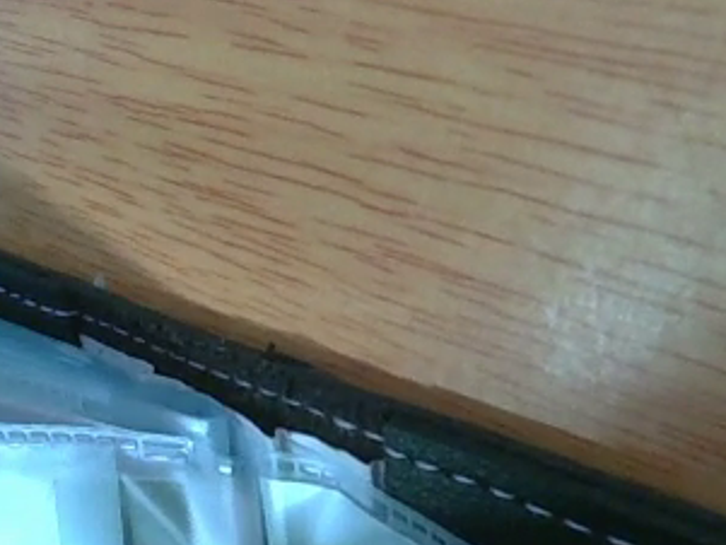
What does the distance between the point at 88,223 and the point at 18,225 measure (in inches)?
0.55

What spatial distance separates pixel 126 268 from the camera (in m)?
0.094

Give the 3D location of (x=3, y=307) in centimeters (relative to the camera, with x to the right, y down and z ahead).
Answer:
(-4.2, 0.4, 10.6)

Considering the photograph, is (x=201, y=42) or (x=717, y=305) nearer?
(x=717, y=305)

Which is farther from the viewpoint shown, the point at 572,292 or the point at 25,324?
the point at 25,324

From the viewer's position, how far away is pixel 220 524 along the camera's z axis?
84 mm

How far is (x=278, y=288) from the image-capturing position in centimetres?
8.1

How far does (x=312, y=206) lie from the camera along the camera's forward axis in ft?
0.248

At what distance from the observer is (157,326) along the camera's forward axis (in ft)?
0.299

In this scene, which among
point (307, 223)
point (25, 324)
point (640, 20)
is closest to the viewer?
point (640, 20)

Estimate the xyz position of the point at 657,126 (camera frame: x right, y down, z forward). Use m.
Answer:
(0.017, -0.008, 0.057)

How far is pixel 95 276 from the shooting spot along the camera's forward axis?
98 millimetres

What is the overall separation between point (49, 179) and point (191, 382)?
0.092ft

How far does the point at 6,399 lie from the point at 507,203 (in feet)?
0.193

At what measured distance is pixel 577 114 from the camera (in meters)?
0.060

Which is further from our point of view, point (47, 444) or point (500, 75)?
point (47, 444)

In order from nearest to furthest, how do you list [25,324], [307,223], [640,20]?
[640,20] < [307,223] < [25,324]

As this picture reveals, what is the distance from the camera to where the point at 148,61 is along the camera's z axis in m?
0.082

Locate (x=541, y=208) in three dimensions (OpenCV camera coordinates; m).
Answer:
(0.011, -0.004, 0.063)

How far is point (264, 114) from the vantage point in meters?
0.076

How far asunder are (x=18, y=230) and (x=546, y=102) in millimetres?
67

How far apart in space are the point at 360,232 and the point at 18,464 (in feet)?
0.135
